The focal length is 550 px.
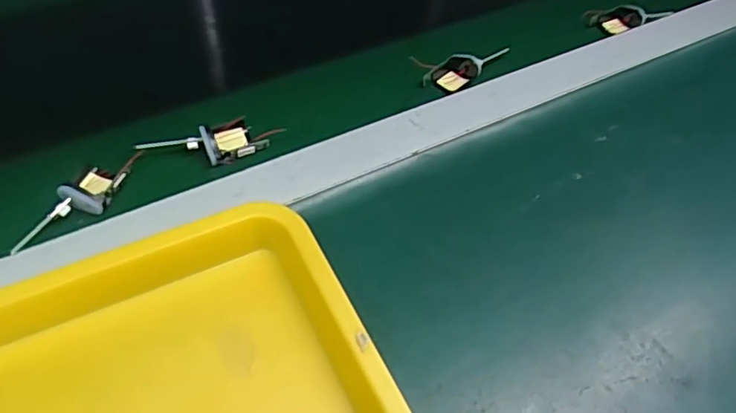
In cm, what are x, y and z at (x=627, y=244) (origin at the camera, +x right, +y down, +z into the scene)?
(20.4, 3.0, 43.1)

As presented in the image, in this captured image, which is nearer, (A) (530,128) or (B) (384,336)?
(B) (384,336)

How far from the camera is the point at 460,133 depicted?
495 millimetres

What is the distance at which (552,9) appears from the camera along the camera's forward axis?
64.3 centimetres

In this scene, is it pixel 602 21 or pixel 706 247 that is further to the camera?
pixel 602 21

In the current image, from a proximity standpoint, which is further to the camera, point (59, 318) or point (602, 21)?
point (602, 21)

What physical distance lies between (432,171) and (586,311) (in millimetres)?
164

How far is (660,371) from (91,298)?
0.386m

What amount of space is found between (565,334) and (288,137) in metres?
0.275

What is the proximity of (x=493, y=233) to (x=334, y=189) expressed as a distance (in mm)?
133

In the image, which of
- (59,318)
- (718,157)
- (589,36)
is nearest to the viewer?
(59,318)

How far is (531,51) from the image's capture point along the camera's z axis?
0.572 meters

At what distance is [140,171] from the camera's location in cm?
44.8

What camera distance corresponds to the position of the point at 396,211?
0.444 meters

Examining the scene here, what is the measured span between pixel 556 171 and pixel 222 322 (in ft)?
1.004

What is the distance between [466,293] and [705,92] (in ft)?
1.158

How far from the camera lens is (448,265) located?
41.9cm

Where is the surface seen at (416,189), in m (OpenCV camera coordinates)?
(0.041, -0.015, 0.458)

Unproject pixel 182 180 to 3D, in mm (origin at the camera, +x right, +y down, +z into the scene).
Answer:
(-154, -21, 455)

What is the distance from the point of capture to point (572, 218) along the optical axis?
0.450m

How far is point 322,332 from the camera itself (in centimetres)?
36.0

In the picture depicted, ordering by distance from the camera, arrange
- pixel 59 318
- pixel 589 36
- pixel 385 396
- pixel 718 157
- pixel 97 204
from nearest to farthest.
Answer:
pixel 385 396 < pixel 59 318 < pixel 97 204 < pixel 718 157 < pixel 589 36

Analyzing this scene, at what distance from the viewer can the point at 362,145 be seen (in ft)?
1.565
